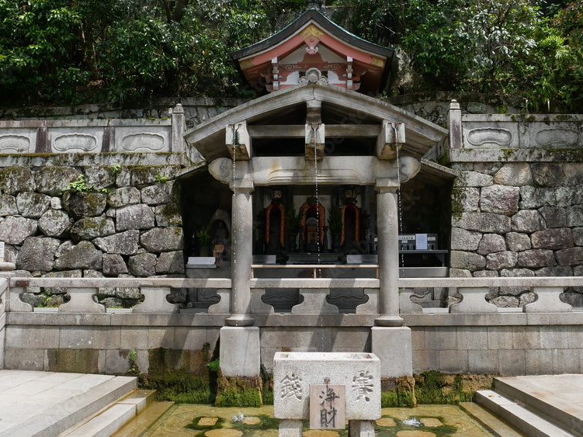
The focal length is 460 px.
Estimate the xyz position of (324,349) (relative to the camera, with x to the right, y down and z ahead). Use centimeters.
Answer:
(57, 230, 809)

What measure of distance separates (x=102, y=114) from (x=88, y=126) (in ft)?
13.9

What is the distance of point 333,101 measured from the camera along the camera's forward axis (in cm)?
780

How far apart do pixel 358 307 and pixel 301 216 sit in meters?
5.55

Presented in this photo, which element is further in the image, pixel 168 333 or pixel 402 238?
pixel 402 238

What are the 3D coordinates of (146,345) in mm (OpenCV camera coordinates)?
(-2631, 2293, 8323)

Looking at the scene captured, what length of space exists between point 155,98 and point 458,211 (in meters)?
11.3

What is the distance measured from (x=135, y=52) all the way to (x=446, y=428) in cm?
1457

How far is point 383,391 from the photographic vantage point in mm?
7705

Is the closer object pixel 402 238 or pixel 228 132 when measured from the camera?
pixel 228 132

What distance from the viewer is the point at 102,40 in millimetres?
17966

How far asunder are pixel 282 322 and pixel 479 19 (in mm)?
12641

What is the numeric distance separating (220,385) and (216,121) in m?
4.46

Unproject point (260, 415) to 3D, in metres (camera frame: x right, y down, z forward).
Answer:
(-0.49, 3.11, 7.26)

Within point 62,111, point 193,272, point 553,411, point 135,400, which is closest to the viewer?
point 553,411

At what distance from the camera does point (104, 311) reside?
846 cm

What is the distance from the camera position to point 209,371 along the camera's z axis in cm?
814

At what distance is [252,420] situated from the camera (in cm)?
705

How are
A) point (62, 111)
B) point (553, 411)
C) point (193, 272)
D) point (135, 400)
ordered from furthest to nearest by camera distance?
1. point (62, 111)
2. point (193, 272)
3. point (135, 400)
4. point (553, 411)

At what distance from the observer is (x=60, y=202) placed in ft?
40.6

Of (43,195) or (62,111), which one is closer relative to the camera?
(43,195)

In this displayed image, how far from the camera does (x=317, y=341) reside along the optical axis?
815 cm

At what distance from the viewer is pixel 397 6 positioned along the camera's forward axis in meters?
17.6
